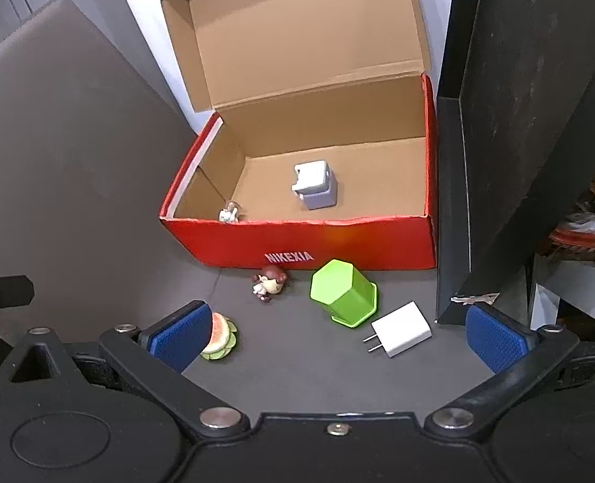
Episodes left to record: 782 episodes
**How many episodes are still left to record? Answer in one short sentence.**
There are 782 episodes left to record.

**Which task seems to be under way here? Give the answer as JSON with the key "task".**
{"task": "putting small objects into an open box"}

**how far away is the dark grey mat at (284, 368) from the camera in this shot
Give it in cm. Say it as you would aloud.**
thirty-eight centimetres

**Distance of the spot at (190, 285) from the lens (cm)? Say it as you would aloud.**
forty-eight centimetres

**Checking: how far is the spot at (92, 149) from my camera right now (cm)? Say it as you would aloud.**
forty-two centimetres

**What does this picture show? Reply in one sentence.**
A gripper with blue pads faces an open red cardboard box holding a couple of small items, with several other small objects lying on a grey surface in front of it.

**What's the camera's distance to the spot at (292, 48) (cm)? Say it as you would aloud.**
forty-four centimetres

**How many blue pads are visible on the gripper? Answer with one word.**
Two

